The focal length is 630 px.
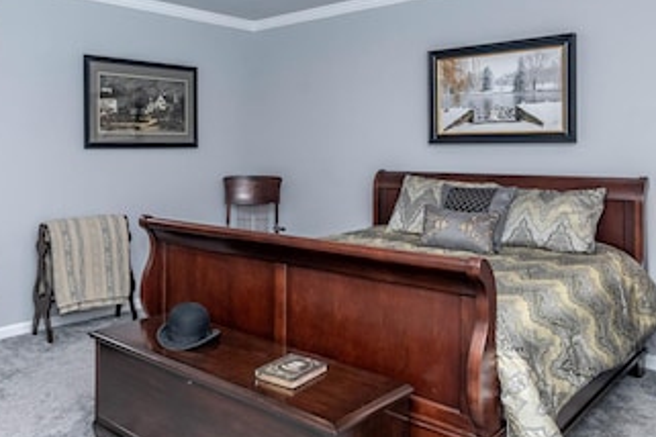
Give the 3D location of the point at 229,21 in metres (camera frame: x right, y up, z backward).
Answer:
(-0.87, 1.74, -5.39)

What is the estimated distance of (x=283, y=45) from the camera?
17.9 ft

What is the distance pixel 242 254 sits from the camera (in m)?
2.81

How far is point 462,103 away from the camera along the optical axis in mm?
4609

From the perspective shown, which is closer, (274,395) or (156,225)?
(274,395)

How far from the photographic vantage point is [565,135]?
4.29 meters

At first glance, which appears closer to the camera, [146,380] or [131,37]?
[146,380]

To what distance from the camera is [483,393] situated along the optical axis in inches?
86.5

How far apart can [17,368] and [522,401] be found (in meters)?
2.71

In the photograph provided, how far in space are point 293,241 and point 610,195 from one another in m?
2.37

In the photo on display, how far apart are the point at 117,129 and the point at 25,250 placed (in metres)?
1.13

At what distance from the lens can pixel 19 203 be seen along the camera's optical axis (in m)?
4.00

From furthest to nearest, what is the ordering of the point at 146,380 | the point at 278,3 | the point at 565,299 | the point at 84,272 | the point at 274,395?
the point at 278,3, the point at 84,272, the point at 565,299, the point at 146,380, the point at 274,395

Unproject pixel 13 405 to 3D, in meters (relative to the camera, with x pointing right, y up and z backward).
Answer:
(-1.58, -0.94, -3.04)

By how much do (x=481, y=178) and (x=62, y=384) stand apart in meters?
2.97

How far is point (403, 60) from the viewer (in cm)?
483

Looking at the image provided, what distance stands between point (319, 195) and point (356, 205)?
364 millimetres

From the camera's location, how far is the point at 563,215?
12.9ft

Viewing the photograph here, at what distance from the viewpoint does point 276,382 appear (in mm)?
2187

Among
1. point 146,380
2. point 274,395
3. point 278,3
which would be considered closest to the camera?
point 274,395

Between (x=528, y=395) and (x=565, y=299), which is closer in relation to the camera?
(x=528, y=395)

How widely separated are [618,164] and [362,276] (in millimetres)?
2403

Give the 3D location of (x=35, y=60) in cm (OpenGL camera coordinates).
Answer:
(-201, 108, -398)
